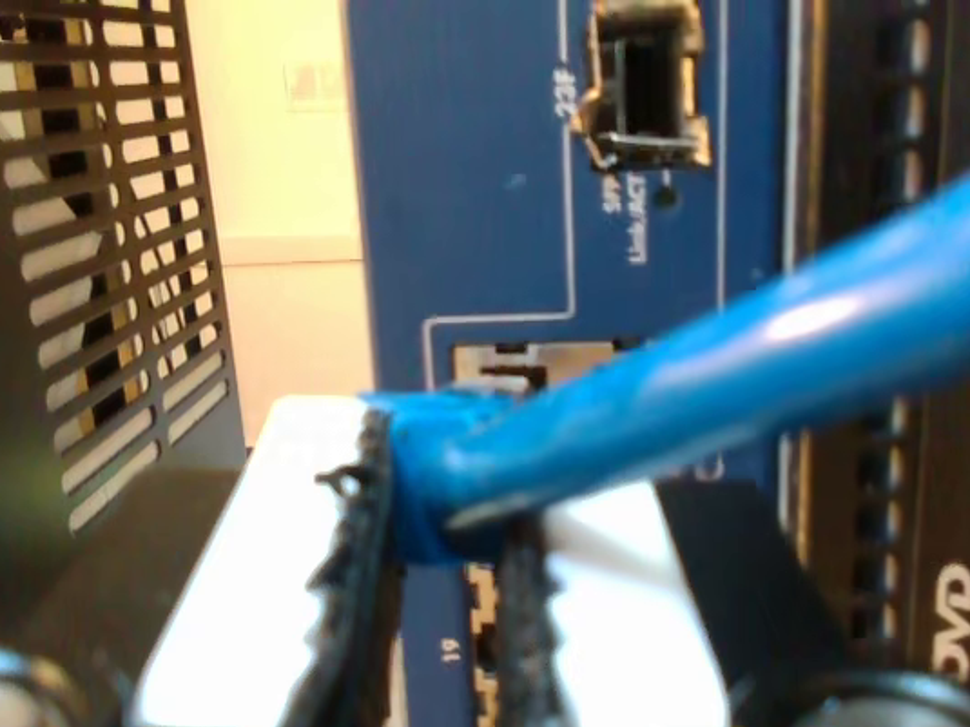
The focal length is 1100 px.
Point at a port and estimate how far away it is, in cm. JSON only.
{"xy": [637, 118], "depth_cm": 11.6}
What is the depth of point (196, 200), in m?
0.50
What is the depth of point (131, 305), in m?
0.43
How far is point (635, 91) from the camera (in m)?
0.12
